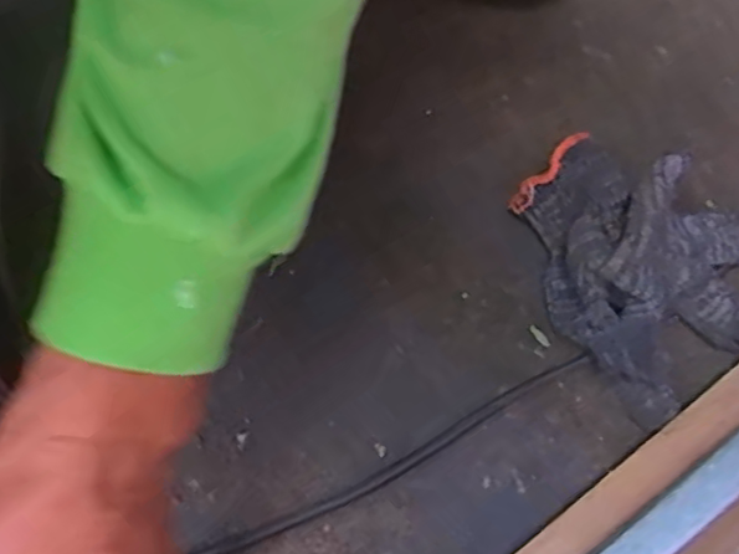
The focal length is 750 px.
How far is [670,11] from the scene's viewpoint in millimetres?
484

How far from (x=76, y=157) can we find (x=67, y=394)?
0.222ft

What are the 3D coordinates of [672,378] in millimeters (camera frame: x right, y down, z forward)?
(149, 50, 363)

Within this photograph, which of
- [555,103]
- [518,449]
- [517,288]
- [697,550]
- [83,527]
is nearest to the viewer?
[83,527]

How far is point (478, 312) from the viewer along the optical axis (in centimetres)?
39.8

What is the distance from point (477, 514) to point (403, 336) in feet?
0.323

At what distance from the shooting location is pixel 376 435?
1.226 ft

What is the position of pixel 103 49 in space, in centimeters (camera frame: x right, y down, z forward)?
(-7.7, -6.6, 22.4)

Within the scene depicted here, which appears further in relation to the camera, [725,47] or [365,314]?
[725,47]

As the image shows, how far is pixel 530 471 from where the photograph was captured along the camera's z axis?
35.9 cm

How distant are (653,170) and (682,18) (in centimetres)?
16.0

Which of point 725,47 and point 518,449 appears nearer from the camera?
point 518,449

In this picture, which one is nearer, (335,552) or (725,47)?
(335,552)

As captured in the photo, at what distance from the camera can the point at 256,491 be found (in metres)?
0.364

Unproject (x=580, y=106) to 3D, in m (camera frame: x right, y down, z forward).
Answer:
(0.129, -0.104, 0.453)

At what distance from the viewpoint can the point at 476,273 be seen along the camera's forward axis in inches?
16.04

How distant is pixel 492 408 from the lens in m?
0.374

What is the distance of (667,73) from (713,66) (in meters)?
0.028

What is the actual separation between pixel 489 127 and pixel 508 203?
2.29 inches

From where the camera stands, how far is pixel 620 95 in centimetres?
45.6

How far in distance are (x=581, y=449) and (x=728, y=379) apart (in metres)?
0.079

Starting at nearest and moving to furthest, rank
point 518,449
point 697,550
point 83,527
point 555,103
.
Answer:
point 83,527 → point 697,550 → point 518,449 → point 555,103

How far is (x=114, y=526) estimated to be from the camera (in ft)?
0.723
